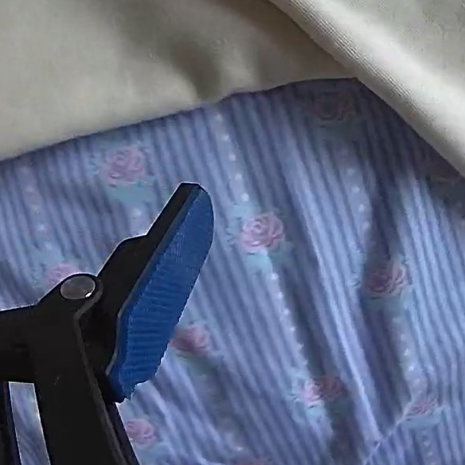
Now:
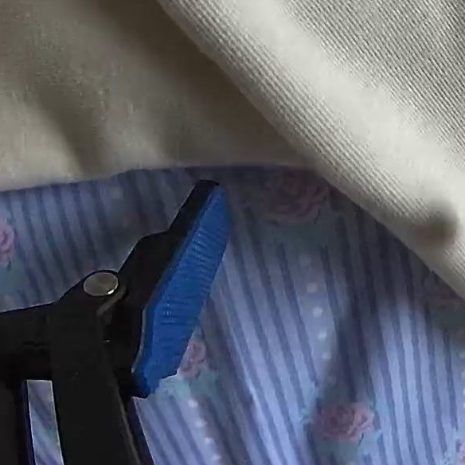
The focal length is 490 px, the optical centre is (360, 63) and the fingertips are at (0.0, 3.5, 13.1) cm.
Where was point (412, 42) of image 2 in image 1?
[391, 0]
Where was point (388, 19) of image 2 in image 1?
out of view
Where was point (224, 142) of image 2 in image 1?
[291, 69]
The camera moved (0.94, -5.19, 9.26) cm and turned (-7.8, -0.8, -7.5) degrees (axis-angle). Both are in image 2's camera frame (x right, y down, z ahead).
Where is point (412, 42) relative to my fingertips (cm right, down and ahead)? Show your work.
Same point in image 1: (391, 0)
Lens distortion: small
With the camera's turn undone = (391, 0) rotated by (7.8, 0.8, 7.5) degrees = (411, -64)
Disparity in y = -64 - 42 = -106 px
Pixels from centre = -64 - 63 = -127 px
Depth = (focal length * move down - pixels from centre * move ahead) / disparity = (490 * (-5.19) - (-127) * 9.26) / (-106) = (-2543.1 - (-1176.02)) / (-106) = -1367.08 / (-106) = 12.9 cm
Right of the camera = (x - centre x) * depth / focal length = (412 - 360) * 12.9 / 490 = 1.4 cm
Down from the camera = (y - centre y) * depth / focal length = (42 - 63) * 12.9 / 490 = -0.6 cm
Offset = (right, down, depth) - fingertips = (1.4, -0.6, 12.9) - (0.0, 3.5, 13.1) = (1.4, -4.1, -0.2) cm
Between the fingers? no
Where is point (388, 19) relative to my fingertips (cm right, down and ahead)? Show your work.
Same point in image 1: out of view, so can't triangulate
Depth by eye ≈ 13.1 cm
Right of the camera = (x - centre x) * depth / focal length = (388 - 360) * 13.1 / 490 = 0.7 cm
Down from the camera = (y - centre y) * depth / focal length = (19 - 63) * 13.1 / 490 = -1.2 cm
Offset = (right, down, depth) - fingertips = (0.7, -1.2, 13.1) - (0.0, 3.5, 13.1) = (0.7, -4.7, 0.0) cm
Between the fingers? no
